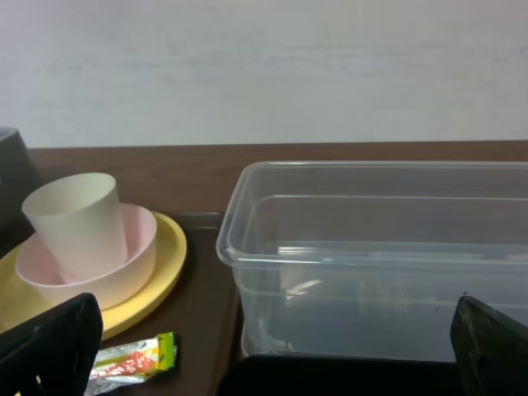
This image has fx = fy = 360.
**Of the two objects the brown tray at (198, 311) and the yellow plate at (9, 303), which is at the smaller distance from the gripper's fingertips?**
the brown tray

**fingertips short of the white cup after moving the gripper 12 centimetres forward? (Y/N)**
Y

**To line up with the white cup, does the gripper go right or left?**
left

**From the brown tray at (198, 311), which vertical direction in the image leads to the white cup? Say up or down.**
up

